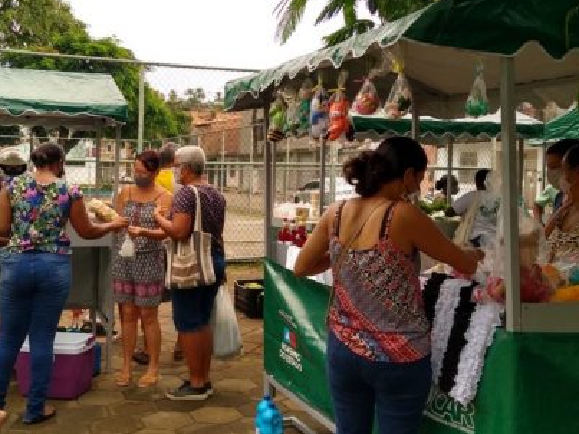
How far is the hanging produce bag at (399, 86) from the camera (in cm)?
336.3
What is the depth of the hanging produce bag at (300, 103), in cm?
365.0
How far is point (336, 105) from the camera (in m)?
3.348
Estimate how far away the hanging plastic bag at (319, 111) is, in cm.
345.7
